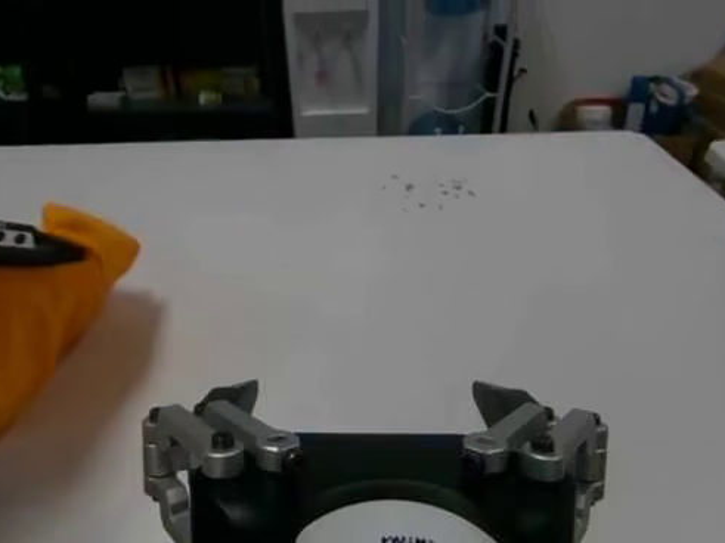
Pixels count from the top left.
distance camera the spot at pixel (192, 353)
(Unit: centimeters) 36.3 centimeters
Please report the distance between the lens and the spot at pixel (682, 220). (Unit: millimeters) 502 millimeters
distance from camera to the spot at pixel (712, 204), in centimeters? 52.3 centimeters
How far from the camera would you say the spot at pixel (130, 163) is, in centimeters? 62.6 centimeters
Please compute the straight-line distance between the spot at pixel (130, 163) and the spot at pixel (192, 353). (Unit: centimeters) 37.8 centimeters
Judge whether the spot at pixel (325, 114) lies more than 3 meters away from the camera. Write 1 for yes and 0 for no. 0
